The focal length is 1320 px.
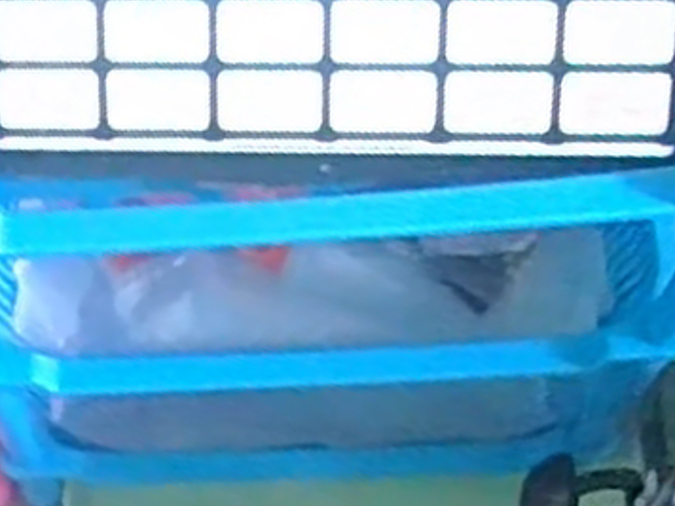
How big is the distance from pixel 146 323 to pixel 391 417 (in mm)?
178

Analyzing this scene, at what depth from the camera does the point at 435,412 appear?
0.708m

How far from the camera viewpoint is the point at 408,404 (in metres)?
0.711

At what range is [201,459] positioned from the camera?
0.718 metres

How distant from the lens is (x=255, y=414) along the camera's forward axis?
2.378 feet

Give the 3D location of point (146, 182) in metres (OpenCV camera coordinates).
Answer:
(-0.068, -0.025, 0.464)

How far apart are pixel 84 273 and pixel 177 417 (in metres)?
0.143

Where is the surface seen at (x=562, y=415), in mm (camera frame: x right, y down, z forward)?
(114, 83, 694)

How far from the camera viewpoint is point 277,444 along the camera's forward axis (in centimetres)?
72.6

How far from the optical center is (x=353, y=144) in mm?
459

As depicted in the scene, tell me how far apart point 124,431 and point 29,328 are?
0.152 meters

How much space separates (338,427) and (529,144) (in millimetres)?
297

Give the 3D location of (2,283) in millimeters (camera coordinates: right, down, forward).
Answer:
(-150, 14, 580)

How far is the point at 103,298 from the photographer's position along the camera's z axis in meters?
0.599

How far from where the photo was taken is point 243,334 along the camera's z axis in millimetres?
600

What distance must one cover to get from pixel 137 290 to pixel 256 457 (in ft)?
0.517
